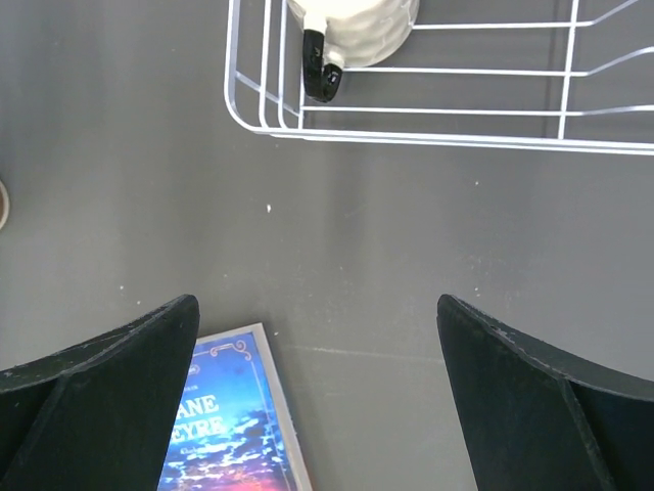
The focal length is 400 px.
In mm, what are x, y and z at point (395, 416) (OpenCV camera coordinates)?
(58, 140, 334)

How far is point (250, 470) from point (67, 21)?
16.35 inches

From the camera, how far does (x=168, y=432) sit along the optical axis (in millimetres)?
121

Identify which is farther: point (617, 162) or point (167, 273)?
point (167, 273)

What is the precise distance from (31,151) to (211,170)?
0.176 meters

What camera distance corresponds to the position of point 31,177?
0.366 m

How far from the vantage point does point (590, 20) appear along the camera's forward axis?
28.9 cm

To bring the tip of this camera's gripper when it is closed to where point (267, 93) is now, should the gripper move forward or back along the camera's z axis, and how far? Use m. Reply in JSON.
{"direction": "forward", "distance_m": 0.132}

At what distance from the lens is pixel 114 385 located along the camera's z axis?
0.091 m

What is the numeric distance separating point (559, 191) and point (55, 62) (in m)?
0.439

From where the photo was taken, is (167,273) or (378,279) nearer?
(378,279)

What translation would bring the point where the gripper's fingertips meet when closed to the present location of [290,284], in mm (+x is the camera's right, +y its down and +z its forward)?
(-27, 10, 189)

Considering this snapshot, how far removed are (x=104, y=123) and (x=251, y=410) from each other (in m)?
0.278

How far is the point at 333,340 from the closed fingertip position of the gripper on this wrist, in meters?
0.196

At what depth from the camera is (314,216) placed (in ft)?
1.084

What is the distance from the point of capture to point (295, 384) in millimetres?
344

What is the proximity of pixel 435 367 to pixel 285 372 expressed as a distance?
4.97 inches

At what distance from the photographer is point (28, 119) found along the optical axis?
1.186ft

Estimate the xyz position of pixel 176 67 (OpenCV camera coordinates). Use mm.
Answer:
(-128, -154, 337)

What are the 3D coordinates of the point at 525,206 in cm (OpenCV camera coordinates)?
(15.3, -3.3, 30.6)

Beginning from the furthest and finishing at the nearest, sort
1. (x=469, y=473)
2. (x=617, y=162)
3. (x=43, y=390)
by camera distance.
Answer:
1. (x=469, y=473)
2. (x=617, y=162)
3. (x=43, y=390)

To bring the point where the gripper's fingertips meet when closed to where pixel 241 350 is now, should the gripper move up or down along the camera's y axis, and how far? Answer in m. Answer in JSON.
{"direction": "down", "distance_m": 0.060}

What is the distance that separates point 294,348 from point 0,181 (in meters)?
0.315

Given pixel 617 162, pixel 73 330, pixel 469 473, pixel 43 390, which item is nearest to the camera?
pixel 43 390

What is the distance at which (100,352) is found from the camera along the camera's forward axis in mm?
91

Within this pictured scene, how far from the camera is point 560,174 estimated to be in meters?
0.301

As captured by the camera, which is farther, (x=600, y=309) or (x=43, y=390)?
(x=600, y=309)
